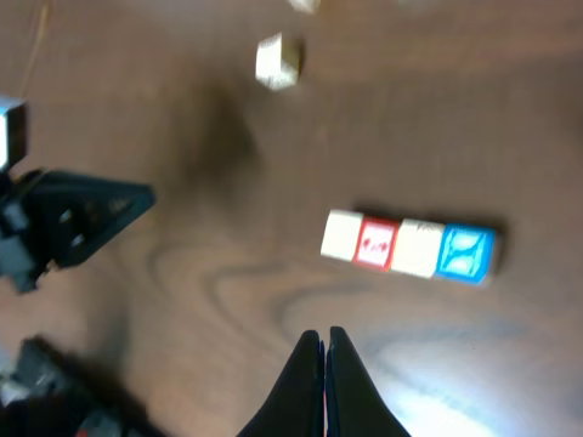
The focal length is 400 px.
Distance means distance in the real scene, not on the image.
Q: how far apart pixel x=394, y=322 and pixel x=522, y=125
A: 16.6 centimeters.
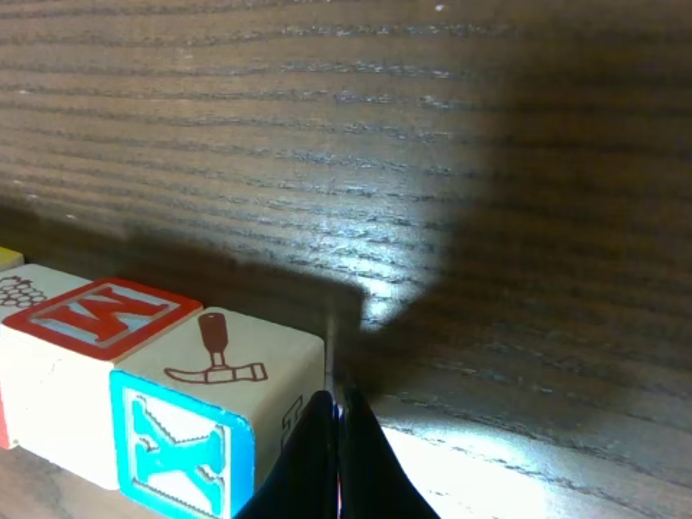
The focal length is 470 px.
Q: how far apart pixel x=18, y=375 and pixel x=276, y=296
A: 5.4 centimeters.
